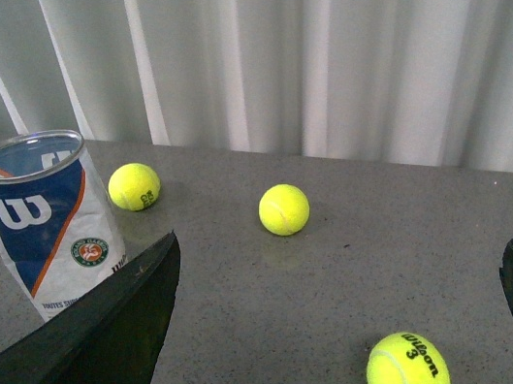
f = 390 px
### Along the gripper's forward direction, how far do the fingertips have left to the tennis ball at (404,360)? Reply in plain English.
The gripper's remaining advance to be level with the tennis ball at (404,360) is 10.9 cm.

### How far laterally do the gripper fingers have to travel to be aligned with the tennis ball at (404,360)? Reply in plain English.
The side-to-side move that centers the gripper on the tennis ball at (404,360) is 7.3 cm right.

